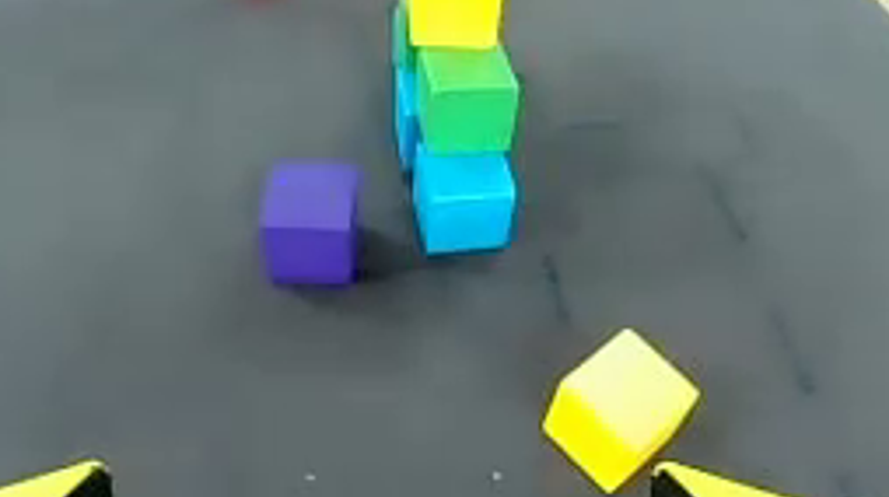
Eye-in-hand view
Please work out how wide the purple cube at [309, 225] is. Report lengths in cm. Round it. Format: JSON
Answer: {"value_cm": 3}
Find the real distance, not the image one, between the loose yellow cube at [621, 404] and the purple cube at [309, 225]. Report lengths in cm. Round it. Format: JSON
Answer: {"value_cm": 11}
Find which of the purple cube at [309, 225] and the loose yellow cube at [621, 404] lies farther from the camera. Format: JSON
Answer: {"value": "purple cube"}
